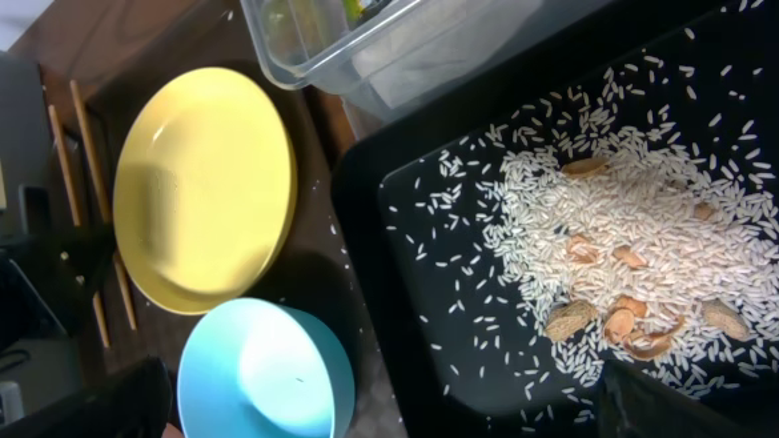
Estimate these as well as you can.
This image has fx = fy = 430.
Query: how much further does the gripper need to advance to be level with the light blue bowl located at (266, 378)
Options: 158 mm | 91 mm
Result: 158 mm
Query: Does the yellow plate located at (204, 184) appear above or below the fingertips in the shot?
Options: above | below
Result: above
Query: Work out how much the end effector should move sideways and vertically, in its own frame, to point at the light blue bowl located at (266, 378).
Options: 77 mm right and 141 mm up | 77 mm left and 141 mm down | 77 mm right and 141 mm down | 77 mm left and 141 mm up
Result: 77 mm left and 141 mm down
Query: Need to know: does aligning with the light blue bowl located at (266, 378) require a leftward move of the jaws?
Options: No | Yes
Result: Yes
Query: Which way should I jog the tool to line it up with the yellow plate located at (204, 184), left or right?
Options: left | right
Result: left
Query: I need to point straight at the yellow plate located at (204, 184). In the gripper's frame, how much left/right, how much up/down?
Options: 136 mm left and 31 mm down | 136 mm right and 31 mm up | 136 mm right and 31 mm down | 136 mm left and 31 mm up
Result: 136 mm left and 31 mm down
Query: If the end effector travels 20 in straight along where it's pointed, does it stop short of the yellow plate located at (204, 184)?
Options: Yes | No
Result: No
